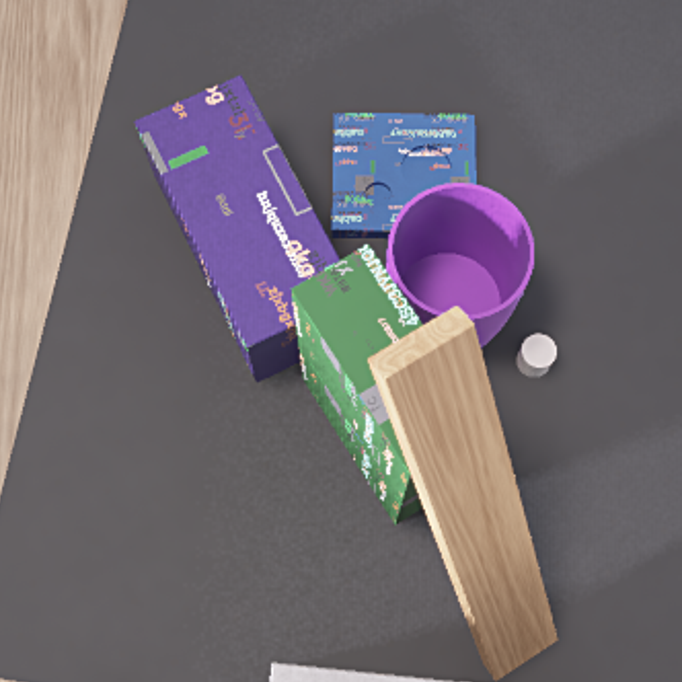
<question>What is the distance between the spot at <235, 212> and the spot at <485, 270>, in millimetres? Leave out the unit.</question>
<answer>155</answer>
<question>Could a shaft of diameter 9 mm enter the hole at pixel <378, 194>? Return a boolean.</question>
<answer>true</answer>
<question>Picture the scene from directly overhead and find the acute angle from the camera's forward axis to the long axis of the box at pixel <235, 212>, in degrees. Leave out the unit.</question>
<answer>26</answer>
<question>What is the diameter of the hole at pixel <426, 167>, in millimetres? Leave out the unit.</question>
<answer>30</answer>
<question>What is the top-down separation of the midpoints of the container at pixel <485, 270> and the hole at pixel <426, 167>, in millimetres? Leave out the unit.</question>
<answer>84</answer>
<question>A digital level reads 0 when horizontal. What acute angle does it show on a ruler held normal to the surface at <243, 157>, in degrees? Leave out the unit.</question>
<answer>90</answer>
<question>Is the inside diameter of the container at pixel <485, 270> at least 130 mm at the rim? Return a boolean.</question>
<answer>false</answer>
